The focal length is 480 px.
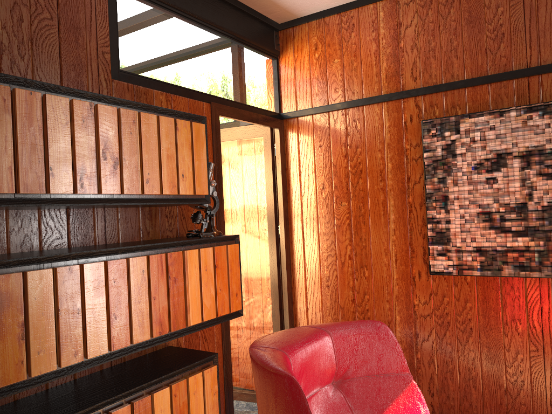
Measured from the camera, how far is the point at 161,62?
2.37 metres

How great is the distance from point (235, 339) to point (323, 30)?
2.17 m

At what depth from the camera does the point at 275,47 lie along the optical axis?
10.5 feet

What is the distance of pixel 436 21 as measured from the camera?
2.69 metres

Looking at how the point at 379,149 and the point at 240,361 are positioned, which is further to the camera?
the point at 240,361

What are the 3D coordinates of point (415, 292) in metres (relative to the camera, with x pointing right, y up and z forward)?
(0.81, -0.50, 2.78)

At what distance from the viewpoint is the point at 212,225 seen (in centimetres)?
226

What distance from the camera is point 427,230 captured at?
106 inches

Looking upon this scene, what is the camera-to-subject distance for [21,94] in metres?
1.42

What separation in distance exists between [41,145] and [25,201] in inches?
7.0

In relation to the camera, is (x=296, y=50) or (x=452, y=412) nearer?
(x=452, y=412)

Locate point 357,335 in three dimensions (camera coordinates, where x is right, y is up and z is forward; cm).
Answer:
(24, -38, 142)

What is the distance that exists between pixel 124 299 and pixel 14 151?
0.61m

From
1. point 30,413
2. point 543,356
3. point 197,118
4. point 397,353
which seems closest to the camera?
point 397,353

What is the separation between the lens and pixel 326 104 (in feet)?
10.1

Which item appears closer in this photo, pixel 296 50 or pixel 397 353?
pixel 397 353

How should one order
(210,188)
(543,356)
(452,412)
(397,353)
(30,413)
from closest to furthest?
(397,353), (30,413), (210,188), (543,356), (452,412)

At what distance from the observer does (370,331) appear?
1433mm

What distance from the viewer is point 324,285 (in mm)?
3102

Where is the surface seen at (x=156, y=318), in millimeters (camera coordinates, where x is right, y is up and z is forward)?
(-453, -424, 1812)

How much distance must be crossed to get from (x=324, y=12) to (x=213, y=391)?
2.34 m

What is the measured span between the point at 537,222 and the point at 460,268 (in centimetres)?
45

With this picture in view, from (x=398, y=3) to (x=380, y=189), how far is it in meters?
1.10
